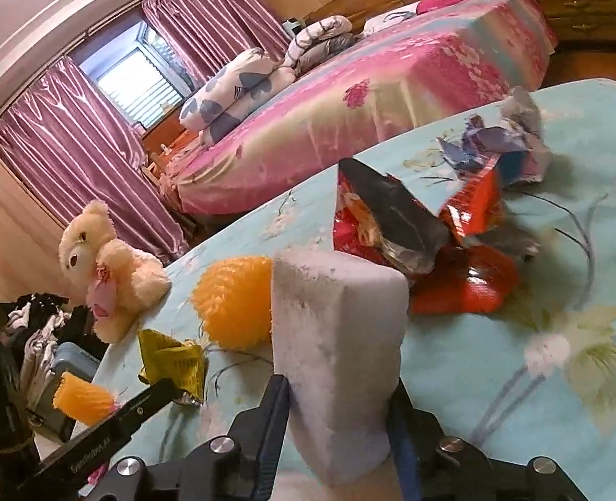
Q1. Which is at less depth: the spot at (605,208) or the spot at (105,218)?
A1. spot at (605,208)

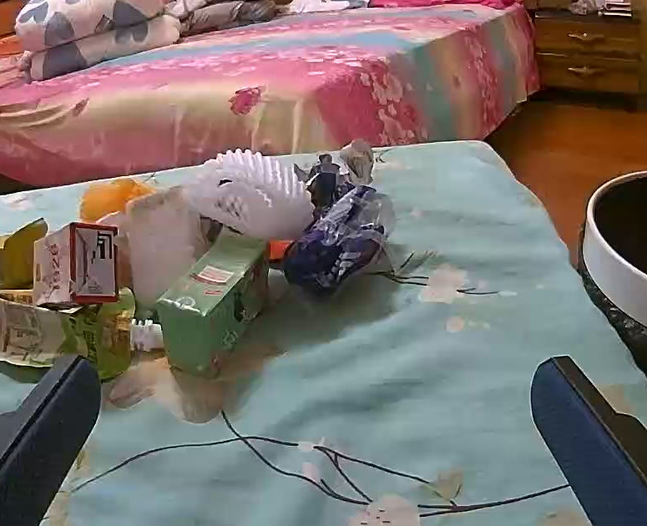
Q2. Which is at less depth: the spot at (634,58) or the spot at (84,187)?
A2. spot at (84,187)

